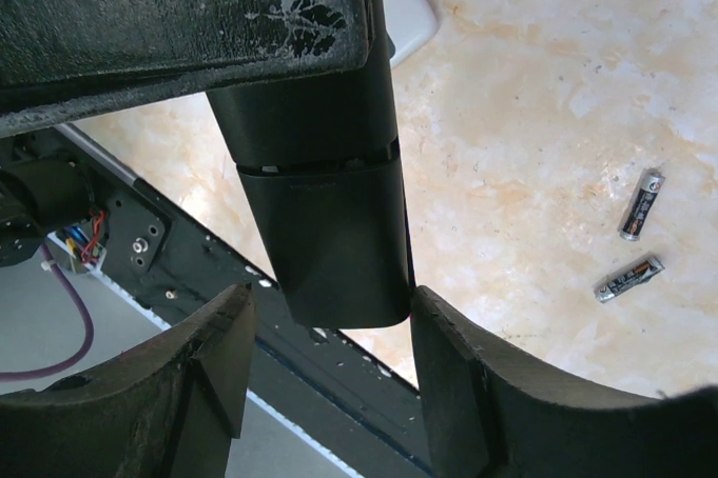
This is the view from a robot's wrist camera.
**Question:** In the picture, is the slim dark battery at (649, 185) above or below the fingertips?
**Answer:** above

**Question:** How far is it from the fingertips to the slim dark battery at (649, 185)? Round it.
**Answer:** 22 cm

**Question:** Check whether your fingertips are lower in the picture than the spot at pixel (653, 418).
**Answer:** no

